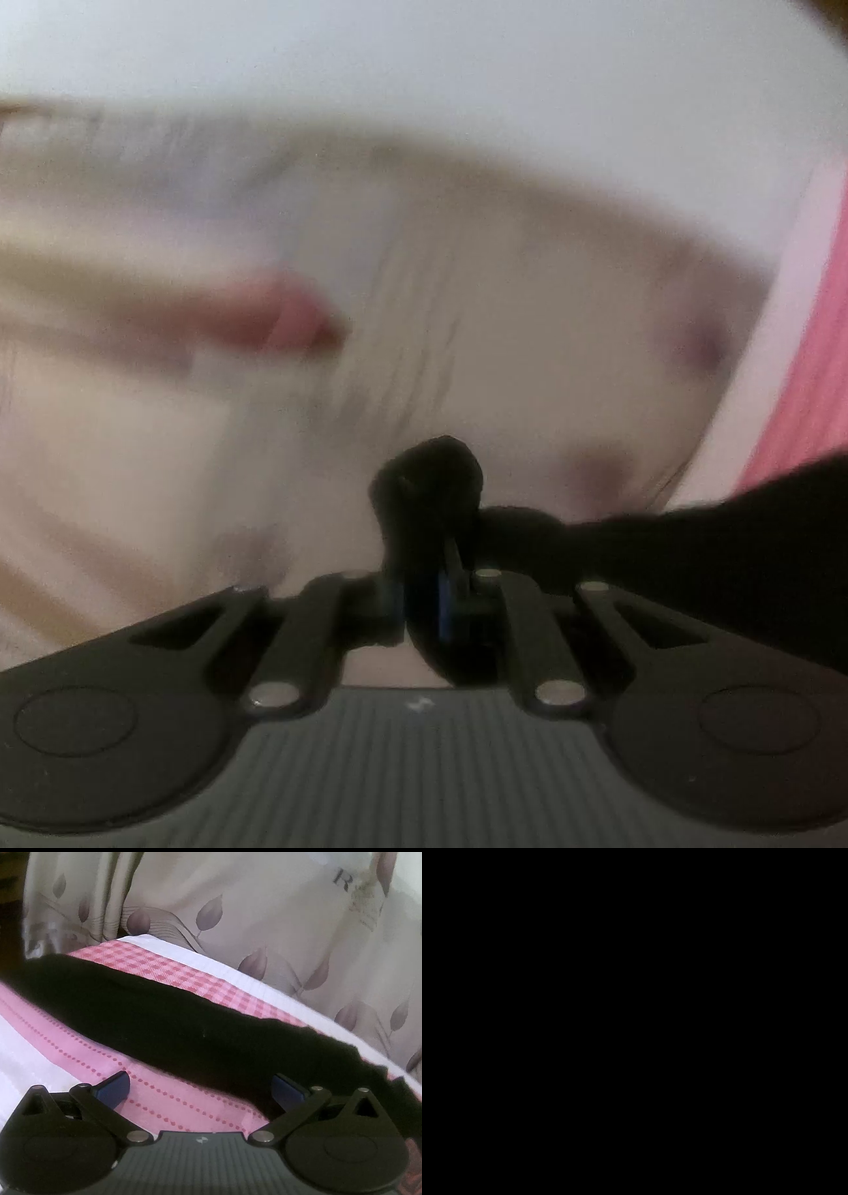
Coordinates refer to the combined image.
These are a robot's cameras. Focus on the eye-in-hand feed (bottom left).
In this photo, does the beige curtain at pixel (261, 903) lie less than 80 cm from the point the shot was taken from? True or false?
True

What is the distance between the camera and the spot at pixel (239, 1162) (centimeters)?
4.9 cm

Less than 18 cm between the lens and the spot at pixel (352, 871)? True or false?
False

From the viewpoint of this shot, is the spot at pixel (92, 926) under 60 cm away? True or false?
True

